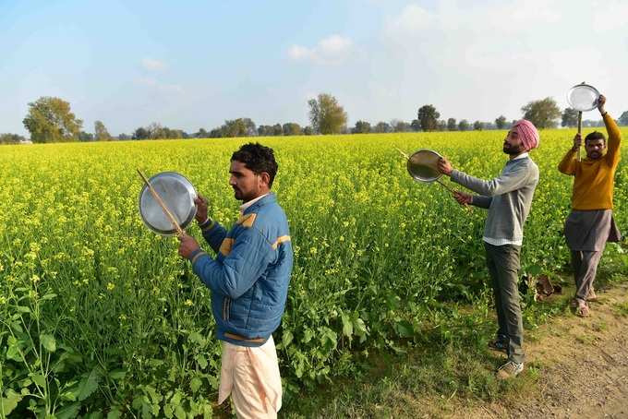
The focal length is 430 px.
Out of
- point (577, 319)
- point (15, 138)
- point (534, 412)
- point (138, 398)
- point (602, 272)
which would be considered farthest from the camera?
point (15, 138)

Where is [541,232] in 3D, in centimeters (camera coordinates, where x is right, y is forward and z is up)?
(314, 588, -31)

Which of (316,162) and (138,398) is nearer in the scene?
(138,398)

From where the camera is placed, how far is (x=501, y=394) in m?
3.60

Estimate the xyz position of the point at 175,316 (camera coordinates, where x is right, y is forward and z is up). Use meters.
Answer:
(-0.99, 3.06, -0.77)

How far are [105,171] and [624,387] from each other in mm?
10331

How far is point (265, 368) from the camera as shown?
7.68 ft

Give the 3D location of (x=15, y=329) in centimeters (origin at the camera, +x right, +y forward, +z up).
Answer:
(-200, 285, -81)

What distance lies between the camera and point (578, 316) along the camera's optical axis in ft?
16.5

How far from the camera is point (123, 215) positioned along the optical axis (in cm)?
541

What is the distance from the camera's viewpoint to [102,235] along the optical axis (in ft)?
12.3

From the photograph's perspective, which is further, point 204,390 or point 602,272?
point 602,272

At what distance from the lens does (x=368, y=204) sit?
557cm

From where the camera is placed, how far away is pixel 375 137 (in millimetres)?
26328

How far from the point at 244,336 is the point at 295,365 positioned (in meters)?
1.43

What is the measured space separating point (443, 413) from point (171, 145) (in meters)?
23.8

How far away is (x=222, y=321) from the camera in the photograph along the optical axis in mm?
2277

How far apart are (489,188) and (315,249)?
151 centimetres

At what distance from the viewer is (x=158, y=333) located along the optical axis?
127 inches

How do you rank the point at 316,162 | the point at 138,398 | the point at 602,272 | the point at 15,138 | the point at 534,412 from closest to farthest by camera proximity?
the point at 138,398 → the point at 534,412 → the point at 602,272 → the point at 316,162 → the point at 15,138

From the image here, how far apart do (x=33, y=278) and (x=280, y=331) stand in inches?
76.0

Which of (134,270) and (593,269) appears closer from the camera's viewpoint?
(134,270)

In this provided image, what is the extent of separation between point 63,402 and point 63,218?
5.52 ft
